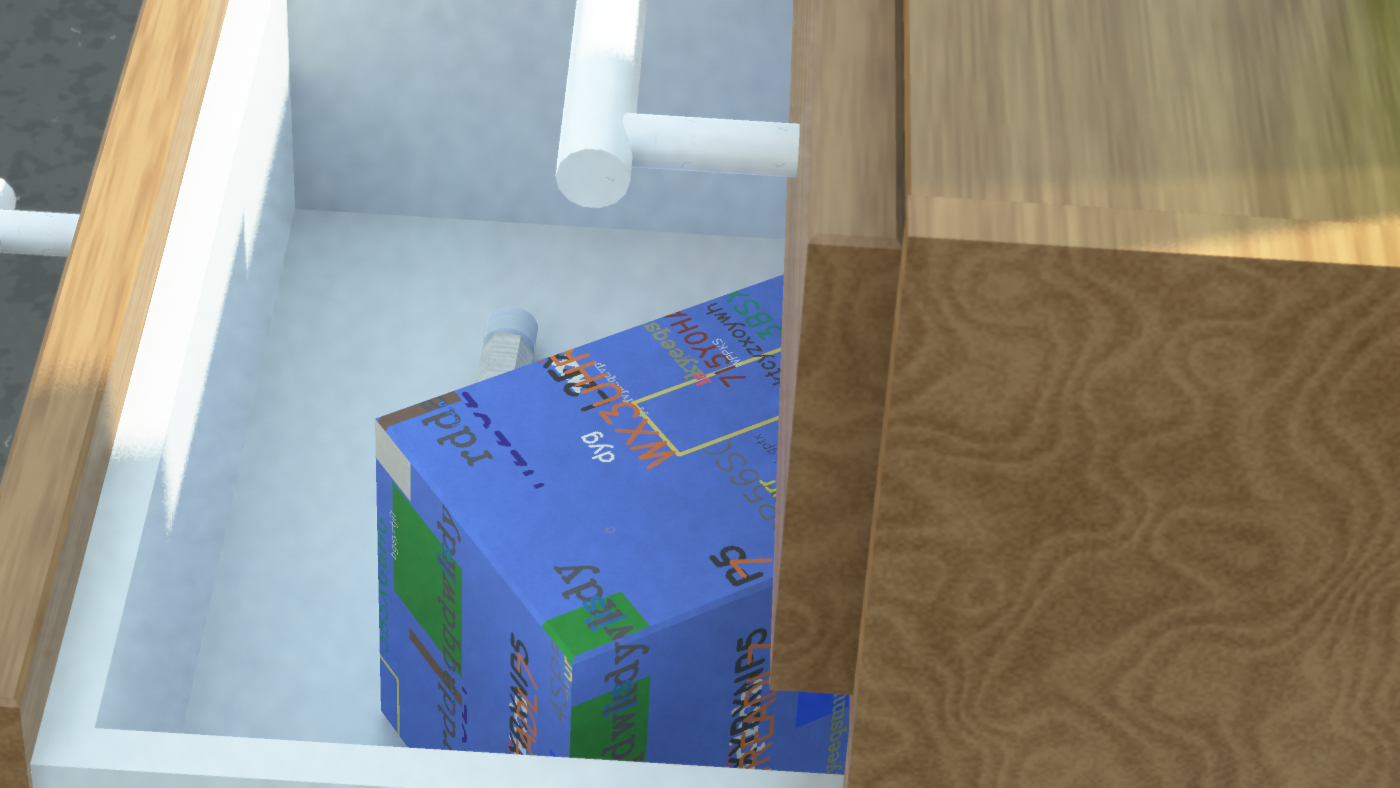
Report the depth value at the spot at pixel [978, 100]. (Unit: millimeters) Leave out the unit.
428
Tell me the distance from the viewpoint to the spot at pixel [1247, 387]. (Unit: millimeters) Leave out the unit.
418
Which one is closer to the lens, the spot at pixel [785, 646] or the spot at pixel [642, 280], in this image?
spot at pixel [785, 646]
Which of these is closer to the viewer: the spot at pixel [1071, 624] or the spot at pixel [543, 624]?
spot at pixel [1071, 624]
